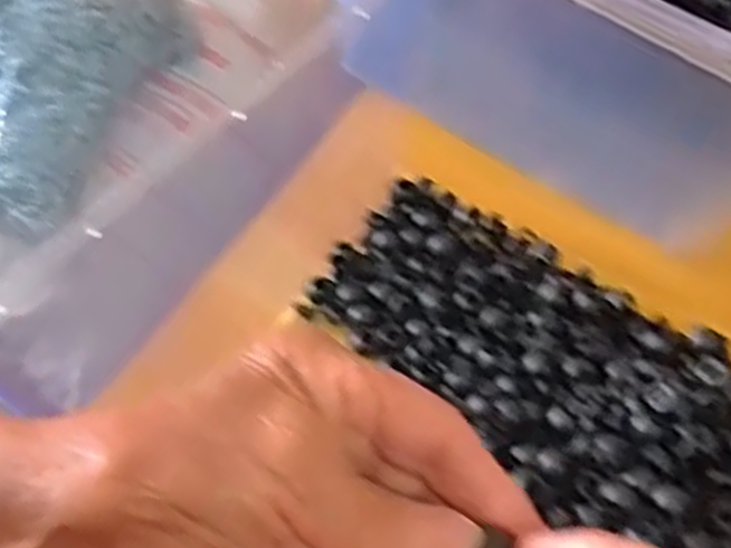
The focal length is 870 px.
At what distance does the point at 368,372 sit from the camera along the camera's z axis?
0.229m

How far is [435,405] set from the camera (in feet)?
0.761

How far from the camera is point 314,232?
482mm

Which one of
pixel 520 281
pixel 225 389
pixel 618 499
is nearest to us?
pixel 225 389

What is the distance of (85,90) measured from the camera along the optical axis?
0.557 metres

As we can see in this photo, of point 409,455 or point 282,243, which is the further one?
point 282,243

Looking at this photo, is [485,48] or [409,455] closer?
[409,455]

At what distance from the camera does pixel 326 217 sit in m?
0.486

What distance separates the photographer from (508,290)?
0.467 meters

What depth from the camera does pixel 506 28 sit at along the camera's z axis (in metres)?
0.525

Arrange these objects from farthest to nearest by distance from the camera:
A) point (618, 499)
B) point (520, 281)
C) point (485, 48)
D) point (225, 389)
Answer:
point (485, 48)
point (520, 281)
point (618, 499)
point (225, 389)

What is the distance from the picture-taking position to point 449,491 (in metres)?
0.229

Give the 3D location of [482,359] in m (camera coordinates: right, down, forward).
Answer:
(0.056, 0.043, 0.437)

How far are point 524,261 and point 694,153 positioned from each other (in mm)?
110

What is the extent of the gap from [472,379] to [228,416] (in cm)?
24.2

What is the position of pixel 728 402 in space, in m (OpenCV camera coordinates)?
(0.165, 0.061, 0.426)

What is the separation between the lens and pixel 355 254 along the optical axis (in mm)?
483

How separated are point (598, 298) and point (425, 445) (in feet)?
0.826

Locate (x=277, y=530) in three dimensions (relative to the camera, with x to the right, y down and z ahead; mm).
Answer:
(-21, 63, 207)

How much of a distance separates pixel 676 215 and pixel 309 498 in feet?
1.248

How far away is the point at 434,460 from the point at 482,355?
0.211m

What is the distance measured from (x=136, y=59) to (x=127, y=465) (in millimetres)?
454
